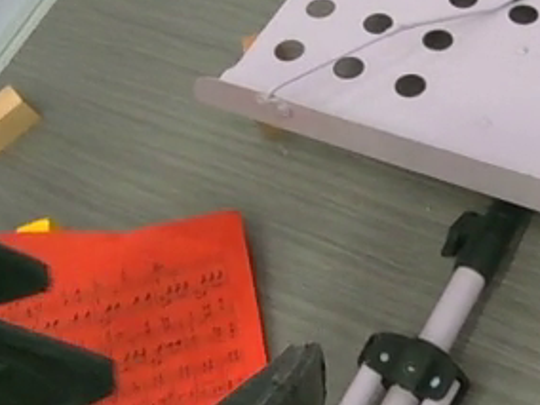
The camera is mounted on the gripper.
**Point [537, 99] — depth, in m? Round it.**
Somewhere near 0.48 m.

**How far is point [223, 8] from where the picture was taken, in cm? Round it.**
Estimated at 70 cm.

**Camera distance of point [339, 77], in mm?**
Somewhere near 527 mm.

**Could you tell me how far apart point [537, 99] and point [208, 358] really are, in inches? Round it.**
About 10 in apart.

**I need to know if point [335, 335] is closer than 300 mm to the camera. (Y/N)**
N

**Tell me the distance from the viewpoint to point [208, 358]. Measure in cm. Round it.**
Looks like 54 cm.

